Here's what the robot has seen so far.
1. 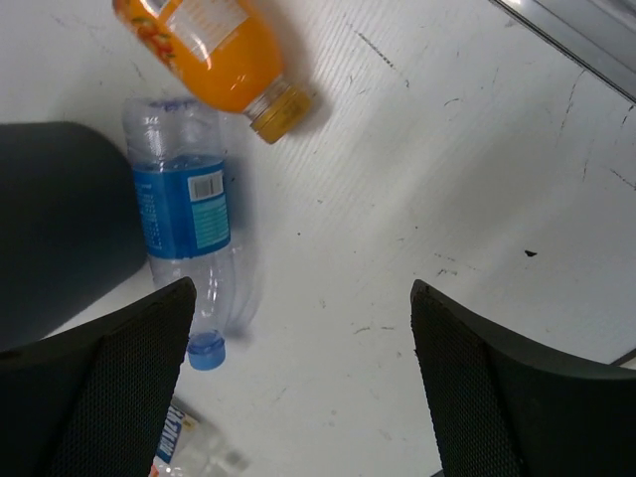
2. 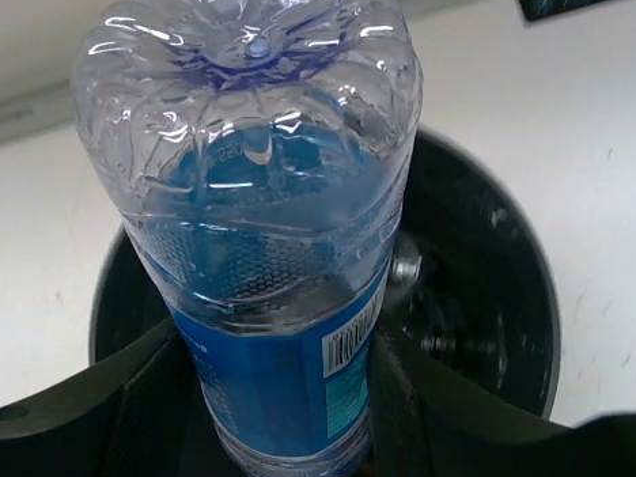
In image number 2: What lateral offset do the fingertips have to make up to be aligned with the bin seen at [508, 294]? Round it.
Right by 9 centimetres

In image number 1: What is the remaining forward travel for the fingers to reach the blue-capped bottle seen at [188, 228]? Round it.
10 centimetres

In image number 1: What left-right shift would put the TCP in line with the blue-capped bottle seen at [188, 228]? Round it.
Left by 9 centimetres

